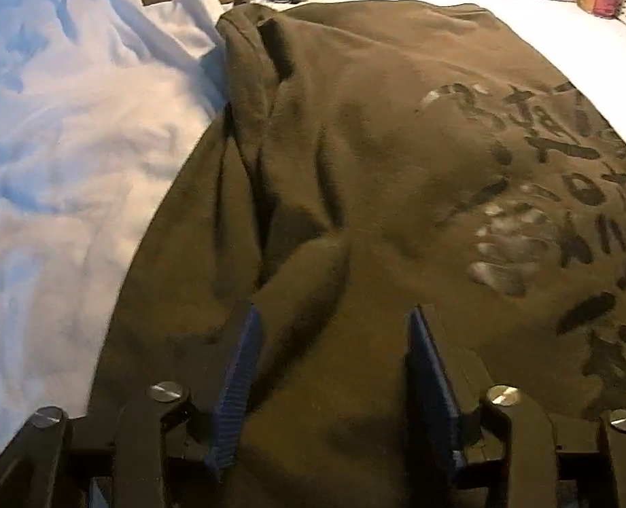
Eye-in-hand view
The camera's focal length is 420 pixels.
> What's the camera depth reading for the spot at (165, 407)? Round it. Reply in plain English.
I'd say 3 inches.
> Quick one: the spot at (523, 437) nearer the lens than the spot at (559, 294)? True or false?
true
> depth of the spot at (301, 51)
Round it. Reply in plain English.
Its depth is about 8 inches.
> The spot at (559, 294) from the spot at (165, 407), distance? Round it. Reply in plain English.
About 5 inches.
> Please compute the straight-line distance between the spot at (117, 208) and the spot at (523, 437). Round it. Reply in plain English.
approx 7 inches
